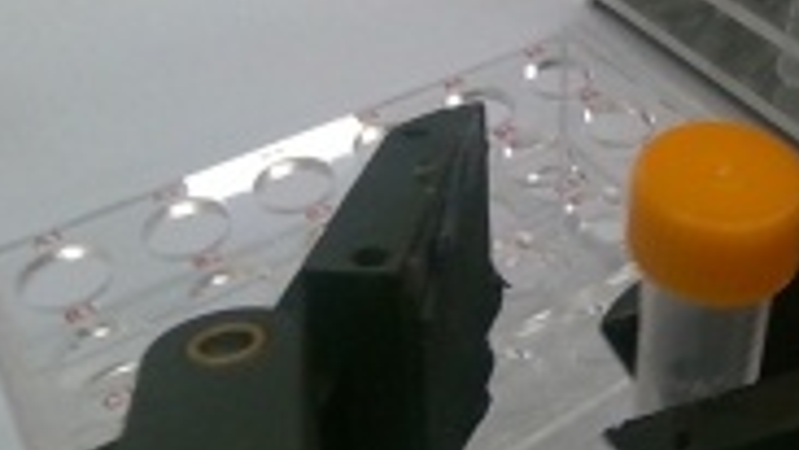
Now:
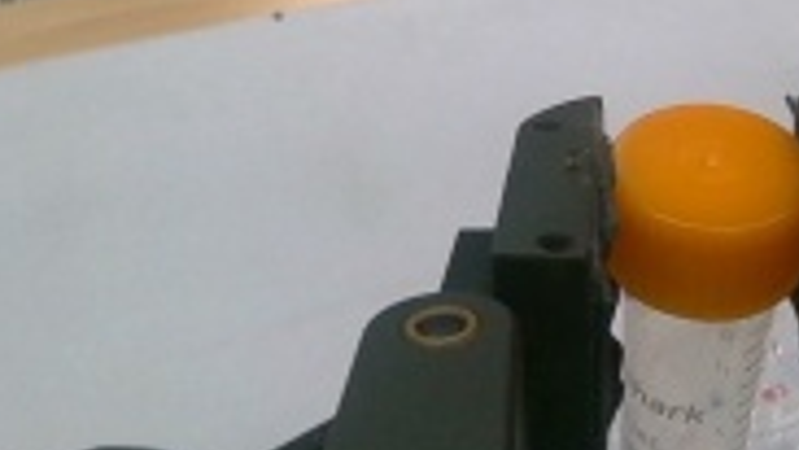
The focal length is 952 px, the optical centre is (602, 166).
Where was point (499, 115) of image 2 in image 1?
[164, 42]
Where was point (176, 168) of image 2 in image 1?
out of view
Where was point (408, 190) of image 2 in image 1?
[56, 117]
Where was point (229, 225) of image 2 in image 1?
out of view
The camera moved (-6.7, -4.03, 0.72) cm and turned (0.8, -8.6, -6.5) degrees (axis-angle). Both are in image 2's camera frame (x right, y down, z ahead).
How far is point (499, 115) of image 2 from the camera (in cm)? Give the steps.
In image 1: (164, 42)
Lens distortion: small
Without the rotation = (164, 42) rotated by (-0.8, 8.6, 6.5) degrees = (342, 23)
Parallax in x = 342 - 499 = -157 px
Pixels from centre = 342 - 602 = -260 px
Depth = (focal length * move right - pixels from centre * move ahead) / parallax = (952 * (-6.7) - (-260) * 0.72) / (-157) = (-6378.4 - (-187.2)) / (-157) = -6191.2 / (-157) = 39.4 cm
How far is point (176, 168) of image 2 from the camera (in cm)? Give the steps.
In image 1: out of view, so can't triangulate
Depth ≈ 35.8 cm
